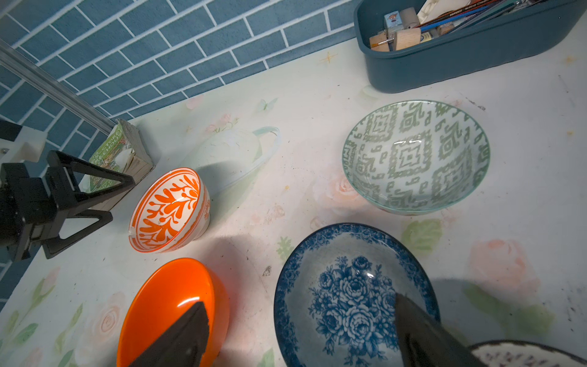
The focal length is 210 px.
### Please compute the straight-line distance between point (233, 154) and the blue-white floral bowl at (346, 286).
273 millimetres

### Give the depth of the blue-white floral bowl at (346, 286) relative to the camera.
200 millimetres

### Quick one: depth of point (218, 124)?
431 millimetres

